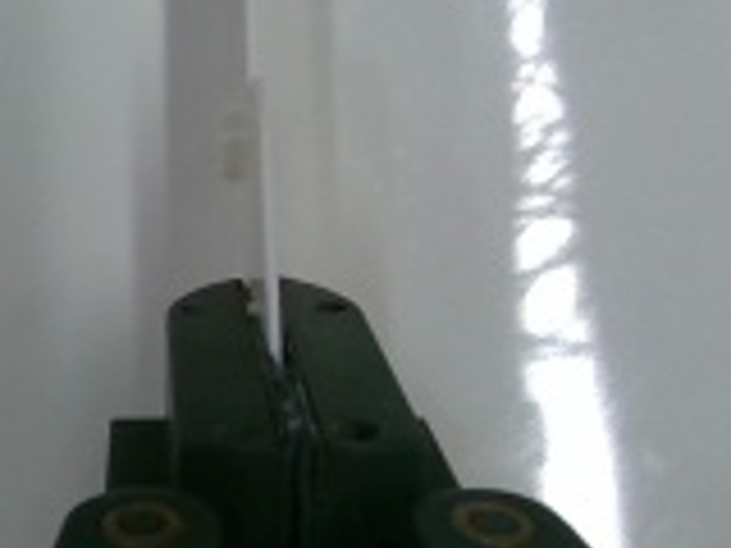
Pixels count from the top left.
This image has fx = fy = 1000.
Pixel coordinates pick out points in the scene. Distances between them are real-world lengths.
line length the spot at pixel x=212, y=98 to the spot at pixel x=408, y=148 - 4.1 centimetres
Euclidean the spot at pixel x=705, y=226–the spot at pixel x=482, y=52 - 5.7 centimetres
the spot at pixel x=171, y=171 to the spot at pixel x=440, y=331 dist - 6.3 centimetres
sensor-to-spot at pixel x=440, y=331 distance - 20.2 centimetres
